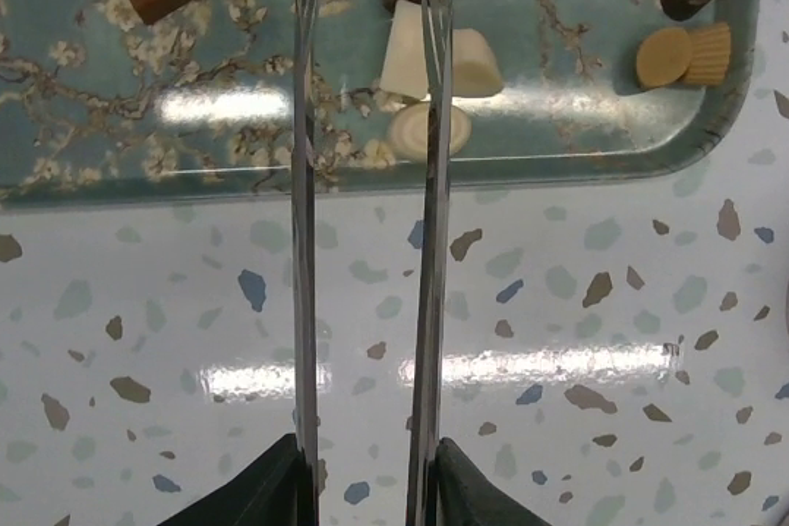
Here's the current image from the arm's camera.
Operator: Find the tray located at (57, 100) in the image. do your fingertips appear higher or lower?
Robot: lower
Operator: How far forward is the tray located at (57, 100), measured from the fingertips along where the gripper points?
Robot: 17.5 centimetres
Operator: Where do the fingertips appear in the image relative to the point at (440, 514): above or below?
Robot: above
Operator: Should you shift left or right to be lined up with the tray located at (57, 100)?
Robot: left
